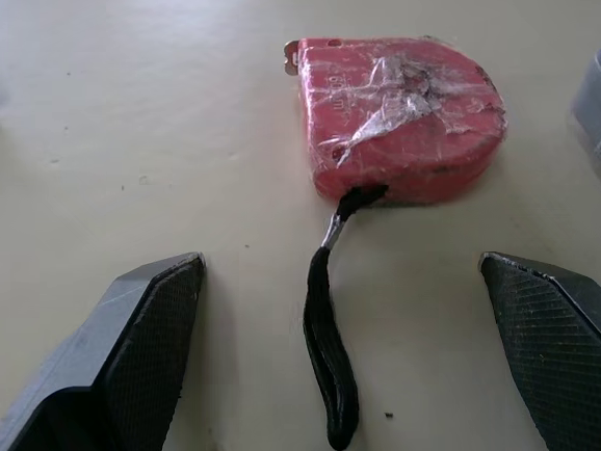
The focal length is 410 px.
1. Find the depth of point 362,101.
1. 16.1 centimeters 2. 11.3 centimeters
2. 11.3 centimeters
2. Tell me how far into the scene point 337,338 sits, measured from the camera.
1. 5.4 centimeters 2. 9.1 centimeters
2. 9.1 centimeters
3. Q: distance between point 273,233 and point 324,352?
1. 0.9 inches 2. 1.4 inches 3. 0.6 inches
2. 1.4 inches
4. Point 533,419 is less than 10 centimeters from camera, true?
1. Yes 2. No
1. Yes
